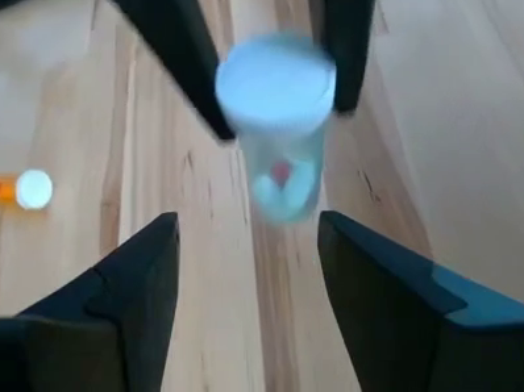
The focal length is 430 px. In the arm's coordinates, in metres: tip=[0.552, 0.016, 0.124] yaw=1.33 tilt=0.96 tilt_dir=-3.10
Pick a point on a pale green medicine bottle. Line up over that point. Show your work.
Pale green medicine bottle: pixel (286, 183)
Going straight down, the gripper lands at: (332, 314)
Gap right in the image ≈ 0.011 m, after correcting for the viewing angle (in raw pixels, the point is left of the landing spot)
Gap up in the image ≈ 0.004 m
Image right, in the arm's axes = (cos(yaw), sin(yaw)) = (cos(1.33), sin(1.33)) = (0.238, 0.971)
Image up, in the arm's axes = (-sin(yaw), cos(yaw)) = (-0.971, 0.238)
Move = gap right · image right + gap up · image up = 0.011 · (0.238, 0.971) + 0.004 · (-0.971, 0.238) = (-0.001, 0.012) m
Goal = tip + move = (0.552, 0.016) + (-0.001, 0.012) = (0.551, 0.028) m
Length of the move = √((-0.001)² + 0.012²) = 0.012 m
Lined up before the move (within 0.02 m)? 0.012 < 0.02, so yes
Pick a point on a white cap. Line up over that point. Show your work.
White cap: pixel (275, 82)
Going straight down, the gripper lands at: (332, 314)
Gap right in the image ≈ 0.017 m, after correcting for the viewing angle (in raw pixels, the point is left of the landing spot)
Gap up in the image ≈ 0.012 m
Image right, in the arm's axes = (cos(yaw), sin(yaw)) = (cos(1.33), sin(1.33)) = (0.238, 0.971)
Image up, in the arm's axes = (-sin(yaw), cos(yaw)) = (-0.971, 0.238)
Move = gap right · image right + gap up · image up = 0.017 · (0.238, 0.971) + 0.012 · (-0.971, 0.238) = (-0.008, 0.019) m
Goal = tip + move = (0.552, 0.016) + (-0.008, 0.019) = (0.544, 0.035) m
Length of the move = √((-0.008)² + 0.019²) = 0.021 m
Lined up before the move (within 0.02 m)? 0.021 ≥ 0.02, so no
